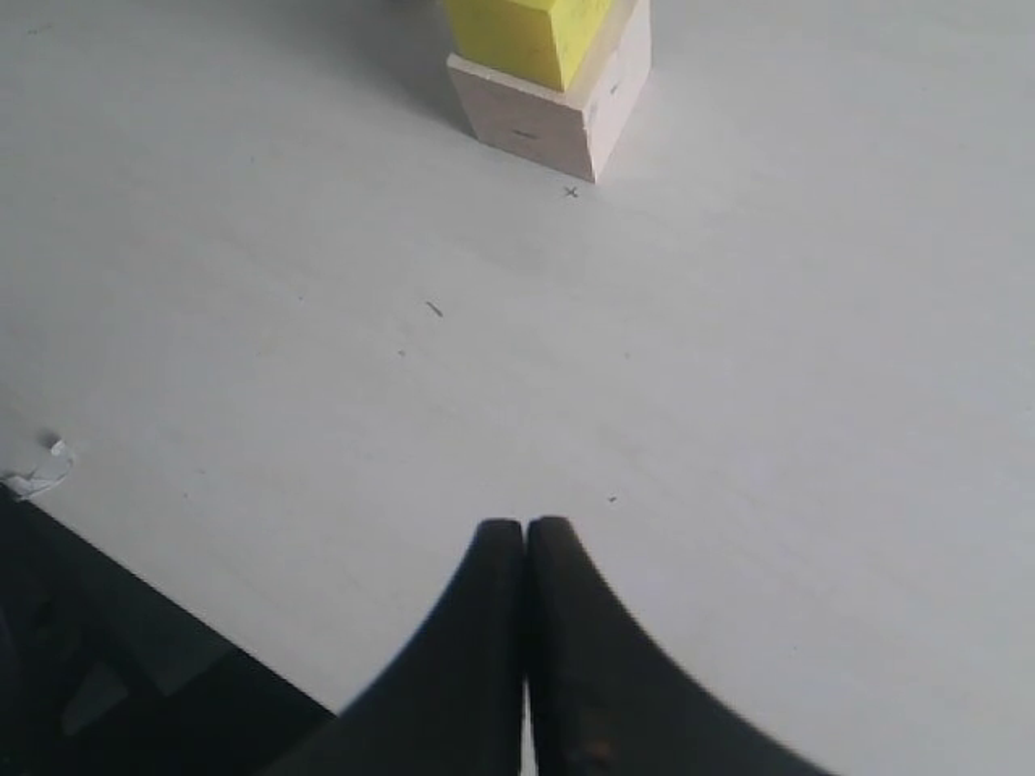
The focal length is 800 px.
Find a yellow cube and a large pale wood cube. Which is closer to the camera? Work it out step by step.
Yellow cube: at (537, 41), depth ~ 36.7 cm
Large pale wood cube: at (566, 130), depth ~ 42.4 cm
Comparison: 36.7 < 42.4
Answer: yellow cube
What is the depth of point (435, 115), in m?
0.506
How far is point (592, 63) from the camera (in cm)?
40.1
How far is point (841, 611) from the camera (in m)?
0.391
